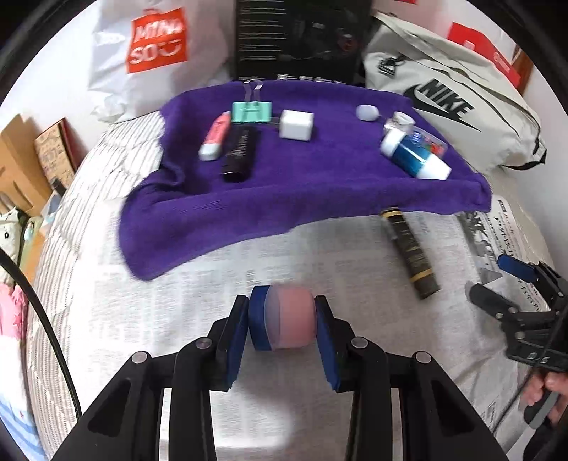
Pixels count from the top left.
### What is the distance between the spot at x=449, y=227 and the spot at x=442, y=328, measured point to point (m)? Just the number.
0.109

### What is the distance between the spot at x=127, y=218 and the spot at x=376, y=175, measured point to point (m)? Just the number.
0.214

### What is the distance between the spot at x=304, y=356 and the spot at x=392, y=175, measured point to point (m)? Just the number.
0.187

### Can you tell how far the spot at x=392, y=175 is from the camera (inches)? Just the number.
7.6

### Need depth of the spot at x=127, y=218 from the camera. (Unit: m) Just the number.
0.115

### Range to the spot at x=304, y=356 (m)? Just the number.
0.117

